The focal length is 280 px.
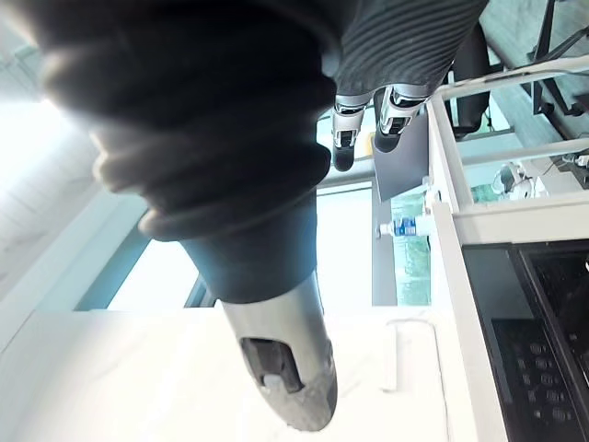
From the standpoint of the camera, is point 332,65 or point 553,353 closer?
point 332,65

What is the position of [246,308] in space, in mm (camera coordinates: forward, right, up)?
(64, -9, -17)

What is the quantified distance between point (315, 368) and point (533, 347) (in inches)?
23.88

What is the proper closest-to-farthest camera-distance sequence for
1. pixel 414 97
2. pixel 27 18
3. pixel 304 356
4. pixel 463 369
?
pixel 27 18 < pixel 304 356 < pixel 414 97 < pixel 463 369

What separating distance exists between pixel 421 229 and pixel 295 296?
36.12 inches

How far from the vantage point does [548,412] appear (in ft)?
1.358

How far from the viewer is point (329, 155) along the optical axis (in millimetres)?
63

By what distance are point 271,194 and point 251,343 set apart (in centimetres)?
3.8

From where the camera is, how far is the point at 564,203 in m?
0.648

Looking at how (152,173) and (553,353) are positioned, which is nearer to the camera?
(152,173)

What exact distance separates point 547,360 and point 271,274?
2.066 feet

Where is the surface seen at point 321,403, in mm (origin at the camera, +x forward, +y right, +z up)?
(78, 10, -48)

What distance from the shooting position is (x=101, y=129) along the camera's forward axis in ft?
0.163

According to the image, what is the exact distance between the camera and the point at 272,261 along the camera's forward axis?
0.198ft

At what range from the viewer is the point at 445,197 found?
85.0 centimetres

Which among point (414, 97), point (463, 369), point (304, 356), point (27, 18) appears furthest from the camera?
point (463, 369)

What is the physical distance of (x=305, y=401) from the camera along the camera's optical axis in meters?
0.076

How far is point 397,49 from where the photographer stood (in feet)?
0.271

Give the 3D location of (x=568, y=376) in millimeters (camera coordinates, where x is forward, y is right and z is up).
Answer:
(437, 455, -231)

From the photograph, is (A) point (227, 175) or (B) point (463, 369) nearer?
(A) point (227, 175)

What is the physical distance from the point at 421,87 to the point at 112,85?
0.109 m

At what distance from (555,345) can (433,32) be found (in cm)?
62.1

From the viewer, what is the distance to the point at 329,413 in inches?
3.19
